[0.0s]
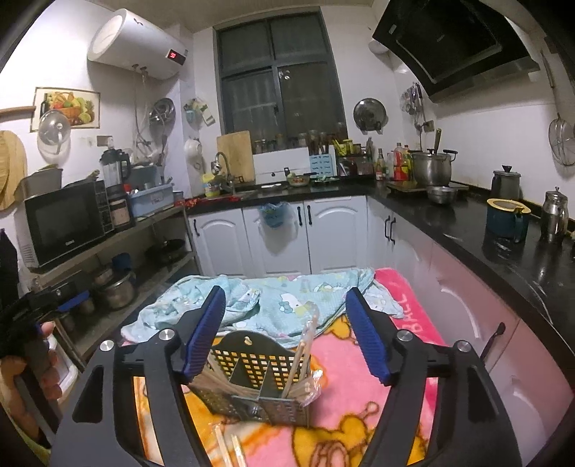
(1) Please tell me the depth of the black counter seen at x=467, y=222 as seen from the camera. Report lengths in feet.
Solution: approx. 1.6 ft
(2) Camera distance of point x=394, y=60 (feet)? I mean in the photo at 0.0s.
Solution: approx. 4.3 ft
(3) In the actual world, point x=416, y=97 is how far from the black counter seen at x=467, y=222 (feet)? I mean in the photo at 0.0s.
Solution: approx. 4.3 ft
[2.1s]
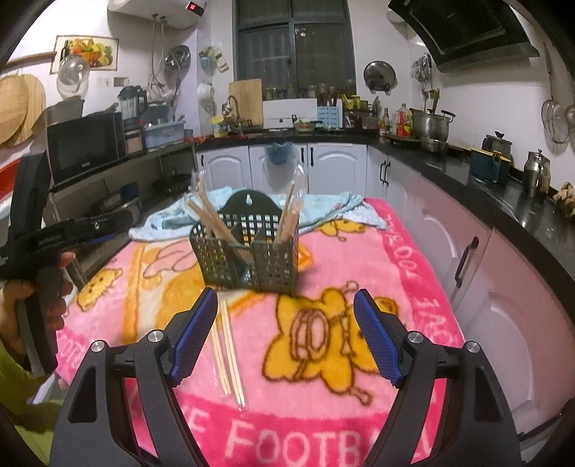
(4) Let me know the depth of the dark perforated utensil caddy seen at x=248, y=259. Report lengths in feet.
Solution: approx. 1.1 ft
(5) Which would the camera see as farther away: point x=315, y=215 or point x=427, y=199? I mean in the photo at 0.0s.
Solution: point x=315, y=215
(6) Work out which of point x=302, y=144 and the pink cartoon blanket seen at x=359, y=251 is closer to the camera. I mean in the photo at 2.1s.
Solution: the pink cartoon blanket seen at x=359, y=251
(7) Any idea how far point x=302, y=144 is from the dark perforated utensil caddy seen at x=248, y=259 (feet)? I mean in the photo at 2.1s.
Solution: approx. 4.1 ft
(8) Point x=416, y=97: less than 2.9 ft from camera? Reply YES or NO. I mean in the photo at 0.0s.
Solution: NO
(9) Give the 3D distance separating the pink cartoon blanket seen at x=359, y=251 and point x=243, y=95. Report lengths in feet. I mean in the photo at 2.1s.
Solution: approx. 6.2 ft
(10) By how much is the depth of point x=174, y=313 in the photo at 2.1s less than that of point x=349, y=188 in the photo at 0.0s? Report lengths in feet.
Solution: 3.4 ft
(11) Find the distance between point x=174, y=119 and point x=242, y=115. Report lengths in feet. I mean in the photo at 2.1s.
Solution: approx. 2.1 ft
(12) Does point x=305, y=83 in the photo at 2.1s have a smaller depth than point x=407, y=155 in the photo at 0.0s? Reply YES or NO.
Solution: NO
